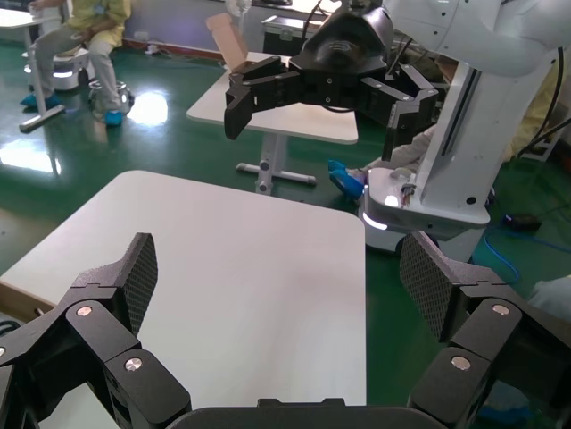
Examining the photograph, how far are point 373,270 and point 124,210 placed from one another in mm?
1549

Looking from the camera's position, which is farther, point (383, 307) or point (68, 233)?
point (383, 307)

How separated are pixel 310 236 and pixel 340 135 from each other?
0.63m

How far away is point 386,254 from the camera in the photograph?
7.300 ft

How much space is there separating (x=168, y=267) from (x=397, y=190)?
5.347 ft

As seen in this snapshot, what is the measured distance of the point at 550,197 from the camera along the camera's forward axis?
10.218 ft

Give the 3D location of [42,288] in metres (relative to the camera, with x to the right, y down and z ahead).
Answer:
(-0.397, 0.120, 0.597)

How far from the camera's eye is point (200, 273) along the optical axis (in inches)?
26.80

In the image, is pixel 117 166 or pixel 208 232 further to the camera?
pixel 117 166

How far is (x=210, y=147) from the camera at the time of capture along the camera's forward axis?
9.655 feet

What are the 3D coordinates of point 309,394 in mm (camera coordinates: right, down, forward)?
(30, 238, 514)

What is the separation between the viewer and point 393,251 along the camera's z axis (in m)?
2.14

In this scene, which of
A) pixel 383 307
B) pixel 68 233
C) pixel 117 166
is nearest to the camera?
pixel 68 233

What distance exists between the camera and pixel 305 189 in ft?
8.68

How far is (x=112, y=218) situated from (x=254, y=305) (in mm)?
369

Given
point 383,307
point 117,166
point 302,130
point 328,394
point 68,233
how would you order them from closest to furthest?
point 328,394
point 68,233
point 302,130
point 383,307
point 117,166

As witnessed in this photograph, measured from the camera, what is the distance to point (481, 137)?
1752mm

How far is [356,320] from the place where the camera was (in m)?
0.64

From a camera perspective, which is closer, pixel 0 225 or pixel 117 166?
pixel 0 225

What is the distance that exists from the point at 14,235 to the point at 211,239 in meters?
1.63

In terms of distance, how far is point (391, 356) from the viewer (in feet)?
5.44

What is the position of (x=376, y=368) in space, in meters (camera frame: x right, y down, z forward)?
(0.366, 0.625, 1.599)

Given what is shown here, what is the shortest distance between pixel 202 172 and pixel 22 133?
4.865 feet
